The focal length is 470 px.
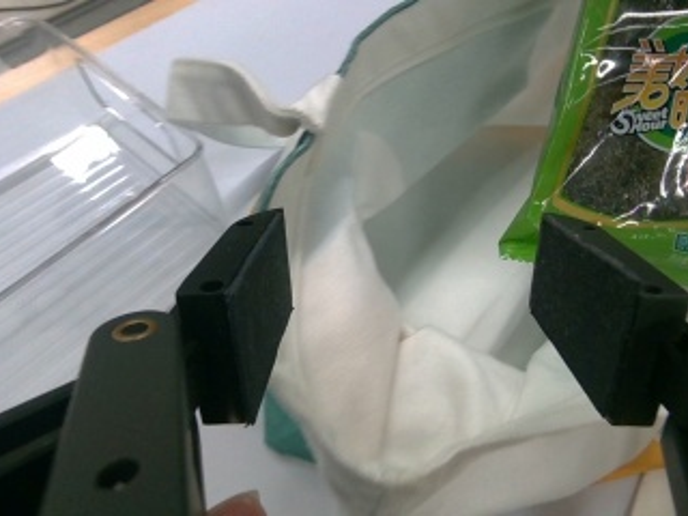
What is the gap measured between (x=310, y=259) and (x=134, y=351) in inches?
3.56

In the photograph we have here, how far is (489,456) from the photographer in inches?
5.77

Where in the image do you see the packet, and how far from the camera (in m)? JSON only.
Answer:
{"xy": [667, 106], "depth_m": 0.175}

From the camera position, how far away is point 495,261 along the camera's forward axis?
10.32 inches

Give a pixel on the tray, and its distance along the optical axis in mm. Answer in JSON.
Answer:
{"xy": [44, 183], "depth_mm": 304}

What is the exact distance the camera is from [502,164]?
30.2cm

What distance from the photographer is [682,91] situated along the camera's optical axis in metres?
0.17

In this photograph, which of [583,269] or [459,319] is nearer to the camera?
[583,269]

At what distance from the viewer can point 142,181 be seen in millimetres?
302

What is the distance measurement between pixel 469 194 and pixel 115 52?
0.973 feet

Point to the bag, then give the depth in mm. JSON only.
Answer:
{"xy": [431, 138], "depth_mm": 236}

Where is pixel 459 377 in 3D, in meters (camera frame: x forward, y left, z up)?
(0.177, -0.045, -0.046)

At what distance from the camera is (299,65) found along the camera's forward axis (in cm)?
36.5

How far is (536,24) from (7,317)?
1.006 feet

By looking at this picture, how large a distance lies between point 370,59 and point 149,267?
0.566ft

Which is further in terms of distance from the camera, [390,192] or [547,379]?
[390,192]

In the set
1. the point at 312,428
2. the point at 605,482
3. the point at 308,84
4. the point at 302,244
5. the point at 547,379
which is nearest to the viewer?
the point at 312,428

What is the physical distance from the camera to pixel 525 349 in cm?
23.2

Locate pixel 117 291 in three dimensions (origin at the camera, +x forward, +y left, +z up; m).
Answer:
(0.261, 0.121, -0.018)

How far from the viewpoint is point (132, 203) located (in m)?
0.20
